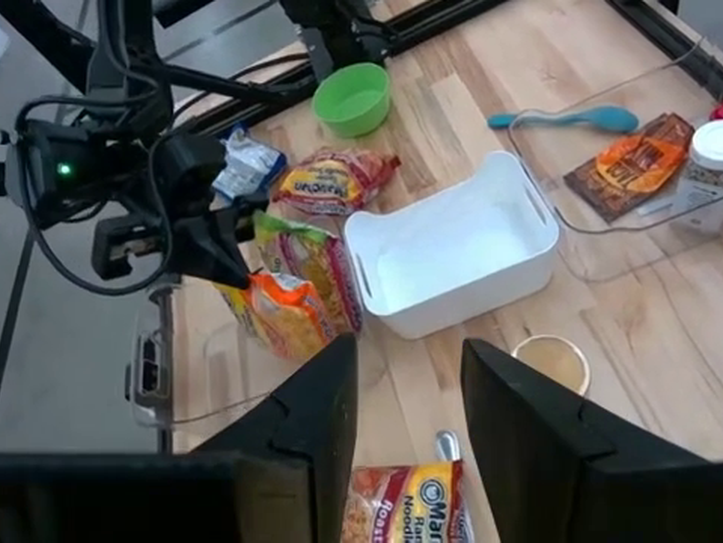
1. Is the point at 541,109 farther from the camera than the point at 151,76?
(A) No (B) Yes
B
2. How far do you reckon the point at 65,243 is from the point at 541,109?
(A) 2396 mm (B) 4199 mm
A
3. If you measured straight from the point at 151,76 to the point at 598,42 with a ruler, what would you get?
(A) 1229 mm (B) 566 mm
B
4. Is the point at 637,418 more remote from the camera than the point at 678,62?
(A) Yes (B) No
B
